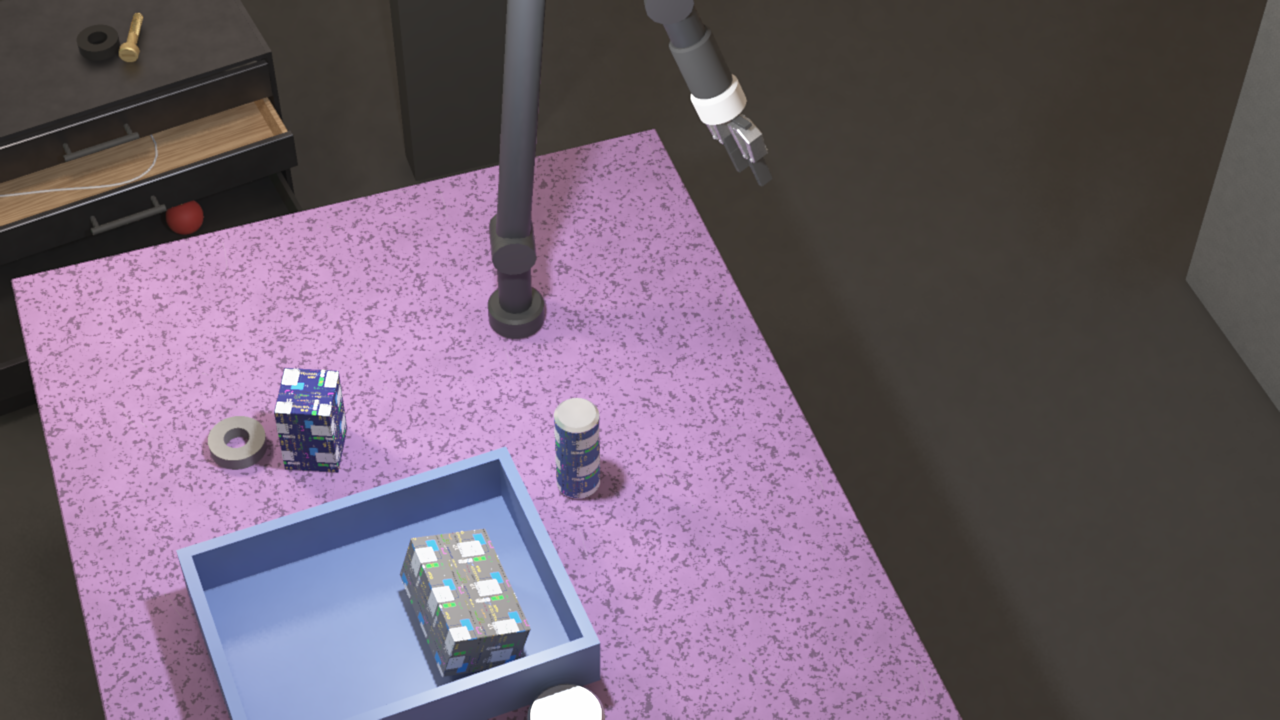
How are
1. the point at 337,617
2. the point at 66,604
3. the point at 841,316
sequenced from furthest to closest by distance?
the point at 841,316 > the point at 66,604 > the point at 337,617

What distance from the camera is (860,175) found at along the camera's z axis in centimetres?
382.5

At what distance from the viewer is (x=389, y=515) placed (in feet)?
8.208

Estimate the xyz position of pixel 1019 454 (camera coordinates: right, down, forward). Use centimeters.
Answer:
(60.9, 15.2, 340.4)

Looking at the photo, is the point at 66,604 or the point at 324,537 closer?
the point at 324,537

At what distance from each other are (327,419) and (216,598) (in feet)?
0.801

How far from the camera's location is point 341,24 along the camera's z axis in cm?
408.9

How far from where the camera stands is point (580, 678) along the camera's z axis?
93.47 inches

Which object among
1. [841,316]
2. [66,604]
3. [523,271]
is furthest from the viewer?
[841,316]

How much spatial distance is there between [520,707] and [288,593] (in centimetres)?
31.4

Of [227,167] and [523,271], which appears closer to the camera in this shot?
[523,271]

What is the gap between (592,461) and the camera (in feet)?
8.249

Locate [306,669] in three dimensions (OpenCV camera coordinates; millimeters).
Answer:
(-377, 350, 2396)

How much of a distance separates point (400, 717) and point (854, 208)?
1.743 metres

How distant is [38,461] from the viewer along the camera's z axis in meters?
3.380

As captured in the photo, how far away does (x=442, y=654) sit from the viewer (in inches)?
92.66

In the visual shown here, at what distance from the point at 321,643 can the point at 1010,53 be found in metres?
2.151

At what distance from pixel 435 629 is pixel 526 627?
0.102m

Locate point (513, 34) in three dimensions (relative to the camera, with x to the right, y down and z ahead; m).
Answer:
(-0.142, -0.364, 2.373)

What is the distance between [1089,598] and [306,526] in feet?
4.351

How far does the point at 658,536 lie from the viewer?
2.526 meters

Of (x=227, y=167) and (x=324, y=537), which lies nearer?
(x=324, y=537)

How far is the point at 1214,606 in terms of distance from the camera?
126.51 inches
